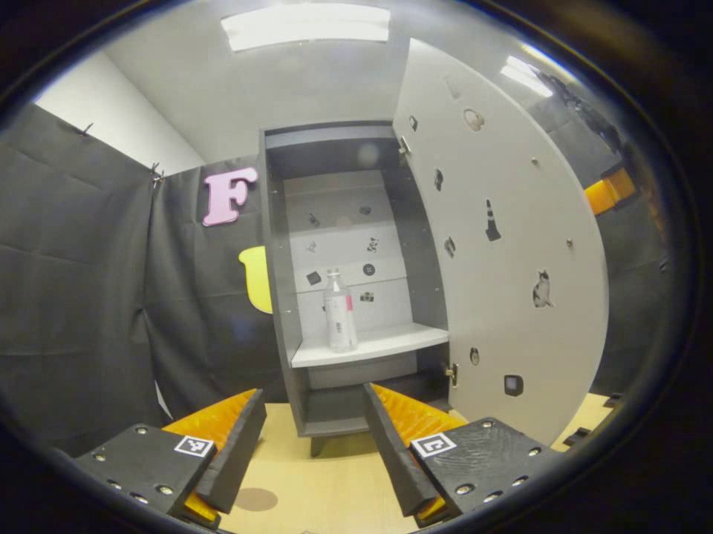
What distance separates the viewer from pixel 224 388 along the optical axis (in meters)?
0.87

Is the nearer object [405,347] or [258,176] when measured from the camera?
[405,347]

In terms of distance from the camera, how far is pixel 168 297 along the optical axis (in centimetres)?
90.3

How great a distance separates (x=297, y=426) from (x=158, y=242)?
4.106 feet

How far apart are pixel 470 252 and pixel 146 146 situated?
278.5 centimetres

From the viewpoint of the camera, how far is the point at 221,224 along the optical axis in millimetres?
1070

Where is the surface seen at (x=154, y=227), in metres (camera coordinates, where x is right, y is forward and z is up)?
(-1.153, 0.994, 0.275)

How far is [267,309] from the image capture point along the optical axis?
971 mm

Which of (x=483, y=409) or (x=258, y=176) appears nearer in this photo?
(x=483, y=409)

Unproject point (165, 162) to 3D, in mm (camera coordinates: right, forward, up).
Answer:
(-2011, 1728, 1357)

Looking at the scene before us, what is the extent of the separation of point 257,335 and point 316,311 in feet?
1.20

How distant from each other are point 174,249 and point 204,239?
0.627 ft

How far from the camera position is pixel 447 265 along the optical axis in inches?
20.60

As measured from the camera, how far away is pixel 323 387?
76.1 cm

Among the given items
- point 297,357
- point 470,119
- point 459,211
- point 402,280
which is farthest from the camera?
point 402,280

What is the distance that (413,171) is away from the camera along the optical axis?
0.58 meters

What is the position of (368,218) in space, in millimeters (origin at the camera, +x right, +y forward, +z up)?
(51, 889, 210)

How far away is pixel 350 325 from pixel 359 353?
80 mm

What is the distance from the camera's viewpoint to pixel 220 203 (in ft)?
3.62

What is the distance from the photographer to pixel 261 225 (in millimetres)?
1092

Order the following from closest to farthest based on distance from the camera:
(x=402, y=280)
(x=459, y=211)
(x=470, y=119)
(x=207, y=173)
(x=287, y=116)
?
(x=470, y=119)
(x=459, y=211)
(x=402, y=280)
(x=207, y=173)
(x=287, y=116)

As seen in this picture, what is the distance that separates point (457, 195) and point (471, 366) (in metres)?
0.40

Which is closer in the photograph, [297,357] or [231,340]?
[297,357]
